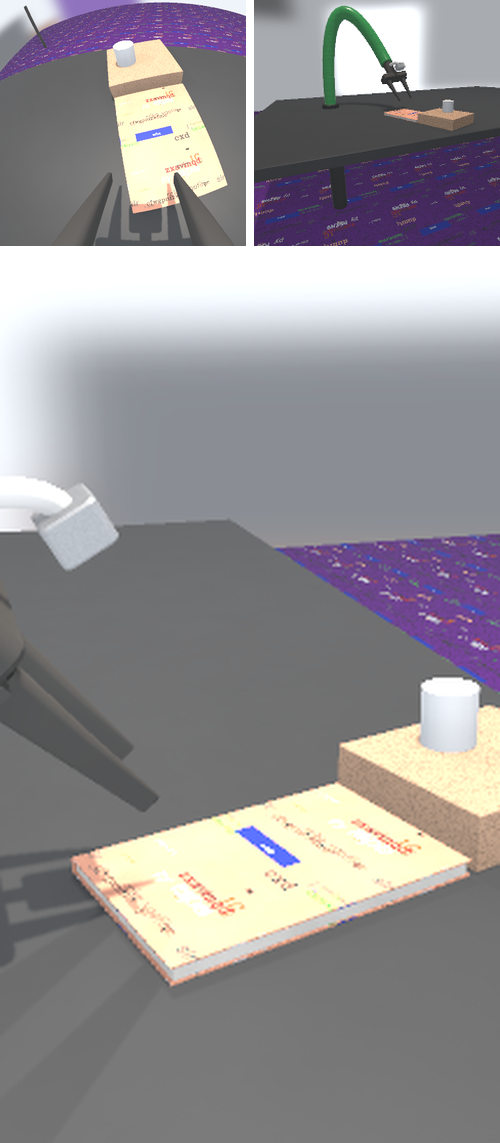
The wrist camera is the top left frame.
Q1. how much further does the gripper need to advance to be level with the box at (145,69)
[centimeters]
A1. The box at (145,69) is 13.5cm ahead.

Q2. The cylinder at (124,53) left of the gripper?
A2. yes

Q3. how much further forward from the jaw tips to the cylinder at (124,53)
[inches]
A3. Still 4.9in.

